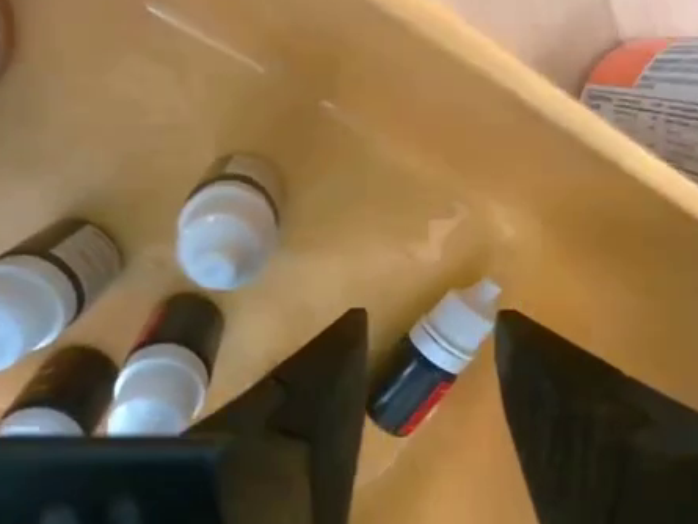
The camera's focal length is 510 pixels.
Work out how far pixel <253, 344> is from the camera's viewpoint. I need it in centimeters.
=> About 13.9 cm
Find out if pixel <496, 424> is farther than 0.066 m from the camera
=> Yes
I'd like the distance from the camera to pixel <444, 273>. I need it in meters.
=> About 0.137 m
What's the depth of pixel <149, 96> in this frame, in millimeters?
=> About 115 mm
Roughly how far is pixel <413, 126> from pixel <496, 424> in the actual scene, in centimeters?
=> About 8.7 cm
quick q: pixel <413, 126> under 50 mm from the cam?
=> No
